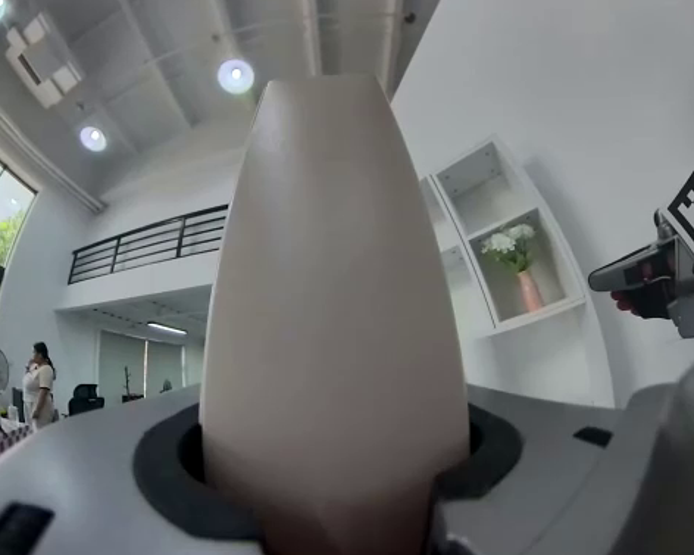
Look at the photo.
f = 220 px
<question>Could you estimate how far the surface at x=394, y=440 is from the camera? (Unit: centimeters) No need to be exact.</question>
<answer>7 centimetres, roughly.</answer>
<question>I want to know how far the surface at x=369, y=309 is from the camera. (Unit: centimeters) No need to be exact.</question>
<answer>The camera is 8 centimetres from the surface at x=369, y=309.</answer>
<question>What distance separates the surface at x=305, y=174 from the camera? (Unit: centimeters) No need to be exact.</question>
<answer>10 centimetres or so.</answer>
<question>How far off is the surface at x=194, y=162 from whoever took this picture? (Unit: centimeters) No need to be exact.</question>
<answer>Estimated at 324 centimetres.</answer>
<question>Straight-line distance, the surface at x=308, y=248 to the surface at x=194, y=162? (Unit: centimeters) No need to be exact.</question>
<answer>About 469 centimetres, straight-line.</answer>
